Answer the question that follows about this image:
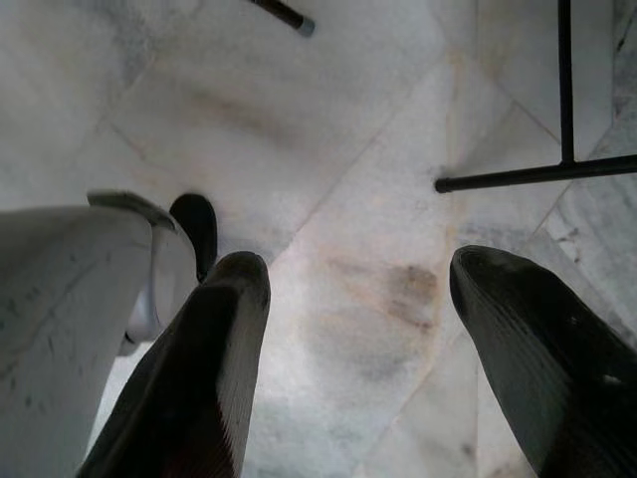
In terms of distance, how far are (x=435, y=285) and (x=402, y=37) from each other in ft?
1.321

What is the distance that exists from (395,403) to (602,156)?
0.569 meters

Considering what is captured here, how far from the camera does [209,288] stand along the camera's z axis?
0.076 meters

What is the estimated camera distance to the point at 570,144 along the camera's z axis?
1.672 feet

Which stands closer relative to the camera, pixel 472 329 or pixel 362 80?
pixel 472 329

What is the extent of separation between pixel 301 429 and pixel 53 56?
668mm

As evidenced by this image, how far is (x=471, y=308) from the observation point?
0.090 metres

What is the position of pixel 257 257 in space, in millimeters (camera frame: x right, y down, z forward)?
(-15, 6, 100)

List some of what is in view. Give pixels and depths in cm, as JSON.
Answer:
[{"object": "pale tiled floor", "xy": [328, 149], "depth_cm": 62.6}]

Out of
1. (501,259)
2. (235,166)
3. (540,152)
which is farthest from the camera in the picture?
(540,152)

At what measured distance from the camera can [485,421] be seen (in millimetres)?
689

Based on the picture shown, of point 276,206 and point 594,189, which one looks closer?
point 276,206

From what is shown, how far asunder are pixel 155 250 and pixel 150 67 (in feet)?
1.477

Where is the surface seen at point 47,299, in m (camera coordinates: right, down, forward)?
(-0.081, 0.019, 0.119)

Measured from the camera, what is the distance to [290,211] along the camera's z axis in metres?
0.623

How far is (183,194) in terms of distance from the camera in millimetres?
598

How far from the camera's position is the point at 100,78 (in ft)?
1.874

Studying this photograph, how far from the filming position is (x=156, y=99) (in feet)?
1.915
